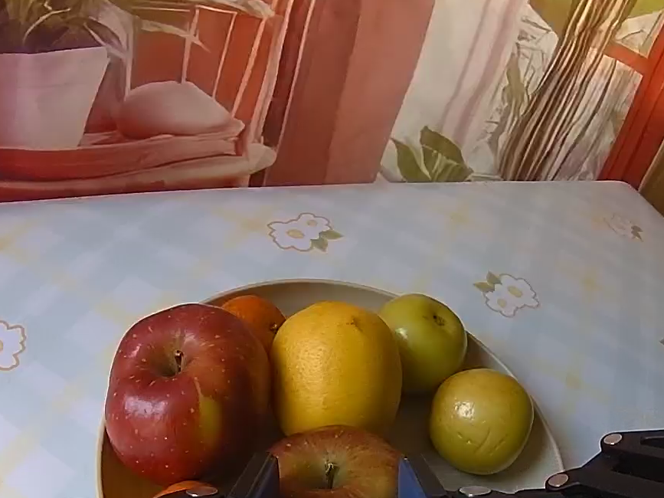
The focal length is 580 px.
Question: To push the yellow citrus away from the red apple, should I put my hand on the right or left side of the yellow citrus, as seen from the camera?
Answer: Left.

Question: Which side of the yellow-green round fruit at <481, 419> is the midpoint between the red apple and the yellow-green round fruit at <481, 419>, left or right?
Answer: Left.

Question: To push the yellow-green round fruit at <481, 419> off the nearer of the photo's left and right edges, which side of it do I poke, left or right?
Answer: Left.

